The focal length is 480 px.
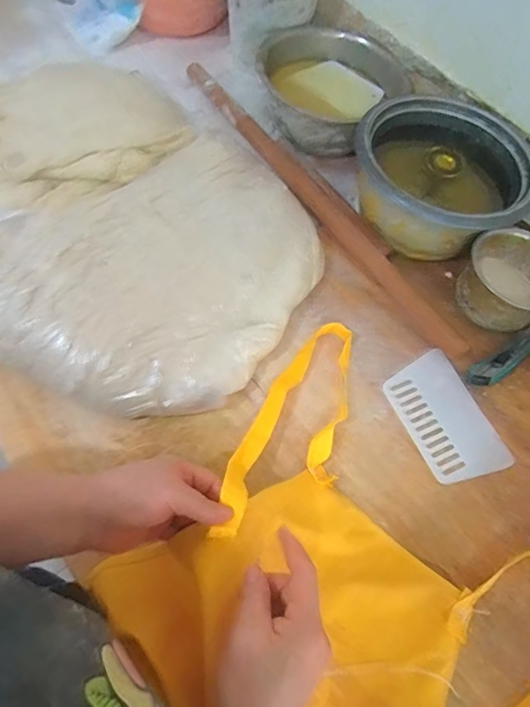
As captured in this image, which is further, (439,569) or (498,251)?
(498,251)

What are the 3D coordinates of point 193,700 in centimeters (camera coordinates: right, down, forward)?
(-6.0, 29.1, 40.1)

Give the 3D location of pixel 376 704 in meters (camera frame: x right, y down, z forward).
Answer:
(0.103, 0.323, 0.440)

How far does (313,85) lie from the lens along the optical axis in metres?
0.819

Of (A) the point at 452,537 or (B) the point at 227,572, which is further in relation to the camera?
(A) the point at 452,537

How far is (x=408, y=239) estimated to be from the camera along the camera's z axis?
2.195 feet

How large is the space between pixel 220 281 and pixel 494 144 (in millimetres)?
457

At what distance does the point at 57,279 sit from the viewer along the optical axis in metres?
0.527

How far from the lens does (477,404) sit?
0.608 metres

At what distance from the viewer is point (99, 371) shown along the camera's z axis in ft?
1.680

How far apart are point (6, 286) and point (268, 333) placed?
296 millimetres

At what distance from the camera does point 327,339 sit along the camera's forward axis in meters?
0.611

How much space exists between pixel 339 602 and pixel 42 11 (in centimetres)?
116.7

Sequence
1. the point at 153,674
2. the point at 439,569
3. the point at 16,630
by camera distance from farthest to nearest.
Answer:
the point at 439,569, the point at 153,674, the point at 16,630

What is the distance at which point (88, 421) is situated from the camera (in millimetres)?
530

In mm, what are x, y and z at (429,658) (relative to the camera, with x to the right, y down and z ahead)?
(160, 297, 465)

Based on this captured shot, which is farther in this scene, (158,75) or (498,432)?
(158,75)

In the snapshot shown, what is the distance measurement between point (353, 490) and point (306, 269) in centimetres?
27.5

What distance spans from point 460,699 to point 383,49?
90.3 centimetres

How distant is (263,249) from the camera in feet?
1.951

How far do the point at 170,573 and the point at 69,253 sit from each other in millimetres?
357

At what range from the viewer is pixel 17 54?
2.916 ft

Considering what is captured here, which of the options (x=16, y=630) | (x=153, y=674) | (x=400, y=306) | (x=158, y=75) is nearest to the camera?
(x=16, y=630)
